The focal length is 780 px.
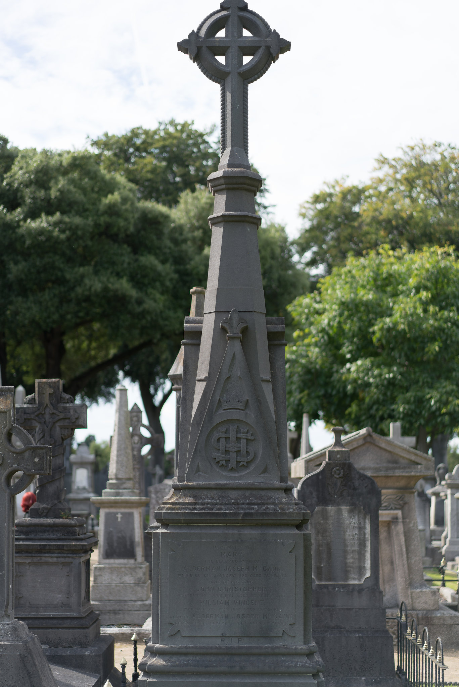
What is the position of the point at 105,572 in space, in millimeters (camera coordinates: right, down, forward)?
(-2069, 3817, 13031)

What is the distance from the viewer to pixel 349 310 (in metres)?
26.6

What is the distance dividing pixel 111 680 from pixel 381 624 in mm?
2798

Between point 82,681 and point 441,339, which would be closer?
point 82,681

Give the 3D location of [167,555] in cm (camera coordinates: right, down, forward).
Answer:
(-46, 156, 578)

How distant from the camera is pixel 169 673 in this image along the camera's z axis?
5.55 meters

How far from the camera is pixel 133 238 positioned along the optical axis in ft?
94.3

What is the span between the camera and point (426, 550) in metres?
19.5

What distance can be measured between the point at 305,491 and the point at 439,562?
12245 millimetres

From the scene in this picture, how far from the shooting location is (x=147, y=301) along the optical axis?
27.1 metres

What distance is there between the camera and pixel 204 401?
6.01 m

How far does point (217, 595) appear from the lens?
5.73m

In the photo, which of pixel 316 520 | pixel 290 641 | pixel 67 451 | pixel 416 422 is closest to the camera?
pixel 290 641

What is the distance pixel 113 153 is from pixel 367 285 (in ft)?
44.8

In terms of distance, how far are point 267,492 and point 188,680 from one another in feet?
4.67

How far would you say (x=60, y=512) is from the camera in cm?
862

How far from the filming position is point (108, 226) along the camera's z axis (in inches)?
1094

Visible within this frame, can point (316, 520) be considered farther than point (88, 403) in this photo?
No

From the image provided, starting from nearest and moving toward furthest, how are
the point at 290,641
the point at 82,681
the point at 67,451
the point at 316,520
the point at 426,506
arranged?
the point at 290,641, the point at 82,681, the point at 316,520, the point at 426,506, the point at 67,451

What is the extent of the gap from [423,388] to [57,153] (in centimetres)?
1518

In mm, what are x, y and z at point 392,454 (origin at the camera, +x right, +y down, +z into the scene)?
(2229, 1519, 10711)

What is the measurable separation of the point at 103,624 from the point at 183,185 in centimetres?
2457

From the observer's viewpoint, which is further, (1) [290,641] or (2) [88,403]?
(2) [88,403]
